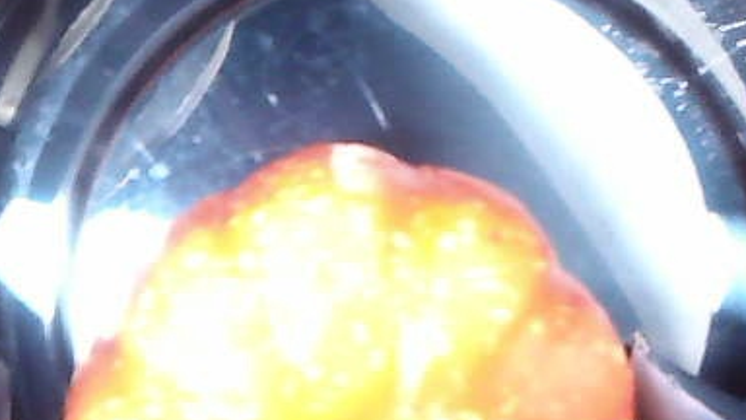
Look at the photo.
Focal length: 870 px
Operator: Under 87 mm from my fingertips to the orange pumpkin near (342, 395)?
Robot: Yep
